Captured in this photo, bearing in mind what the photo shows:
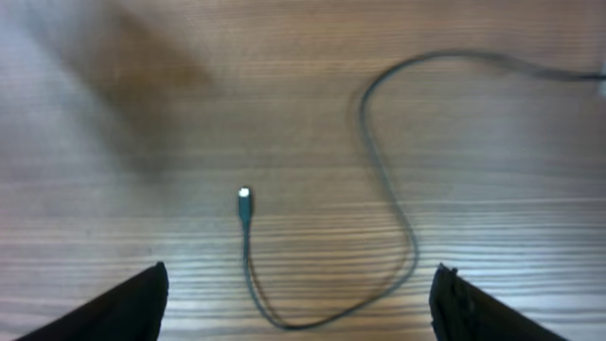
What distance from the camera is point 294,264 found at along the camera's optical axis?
1.006ft

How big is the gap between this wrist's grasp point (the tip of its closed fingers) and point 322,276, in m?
0.228

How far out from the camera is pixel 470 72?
0.261 metres

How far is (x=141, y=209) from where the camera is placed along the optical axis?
29.5cm

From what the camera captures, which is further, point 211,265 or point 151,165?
point 211,265

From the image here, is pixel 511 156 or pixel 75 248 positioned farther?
pixel 75 248

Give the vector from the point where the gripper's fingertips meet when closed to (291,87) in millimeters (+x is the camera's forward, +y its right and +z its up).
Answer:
(171, -7, 106)

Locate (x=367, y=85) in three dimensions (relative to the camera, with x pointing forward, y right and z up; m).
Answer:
(0.265, 0.059, 0.072)

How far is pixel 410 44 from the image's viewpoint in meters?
0.257

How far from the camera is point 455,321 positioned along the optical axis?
3.16 inches

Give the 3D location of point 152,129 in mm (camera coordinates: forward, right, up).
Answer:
(276, -132, 36)

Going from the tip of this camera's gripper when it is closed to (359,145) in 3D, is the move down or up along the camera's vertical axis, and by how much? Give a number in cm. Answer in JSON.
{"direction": "up", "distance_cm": 5.7}

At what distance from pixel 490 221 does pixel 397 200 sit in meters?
0.094

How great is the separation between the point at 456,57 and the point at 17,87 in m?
0.384

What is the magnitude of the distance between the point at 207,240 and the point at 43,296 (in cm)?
19.1

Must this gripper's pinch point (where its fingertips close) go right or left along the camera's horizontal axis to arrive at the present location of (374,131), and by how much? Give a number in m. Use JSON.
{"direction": "right", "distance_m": 0.067}

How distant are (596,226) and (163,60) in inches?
16.93

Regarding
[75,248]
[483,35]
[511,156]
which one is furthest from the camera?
[75,248]

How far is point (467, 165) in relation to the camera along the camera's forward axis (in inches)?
11.05

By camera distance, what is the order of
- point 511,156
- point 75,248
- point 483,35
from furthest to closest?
point 75,248, point 511,156, point 483,35

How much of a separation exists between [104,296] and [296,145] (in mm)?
218

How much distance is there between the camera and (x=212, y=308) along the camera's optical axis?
0.320 m

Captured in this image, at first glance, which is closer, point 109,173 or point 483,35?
point 483,35

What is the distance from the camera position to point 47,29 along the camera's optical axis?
0.846 feet

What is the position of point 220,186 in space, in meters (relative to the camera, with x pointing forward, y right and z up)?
(0.288, -0.075, -0.015)

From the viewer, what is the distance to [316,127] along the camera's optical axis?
0.899 ft

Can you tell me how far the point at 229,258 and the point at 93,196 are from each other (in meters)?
0.143
